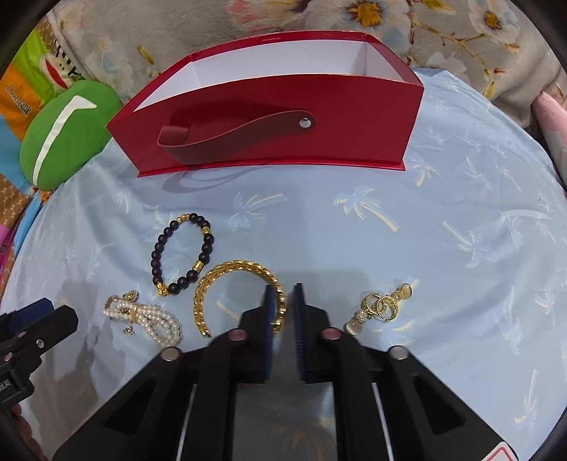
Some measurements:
The surface at (442,190) nearer to the lens than the surface at (446,377)? (Y/N)
=> N
The surface at (286,427) nearer to the lens than the surface at (444,91)? (Y/N)
=> Y
The surface at (449,151) nearer to the lens than the surface at (354,350)? (Y/N)
=> N
please estimate depth for the surface at (265,360)
=> 7.0 cm
What distance is there between the surface at (446,377) and the surface at (449,151)?
=> 25.7 cm
Estimate how far the surface at (442,190) lies from the surface at (354,350) in the physical scene.
=> 18.3 cm
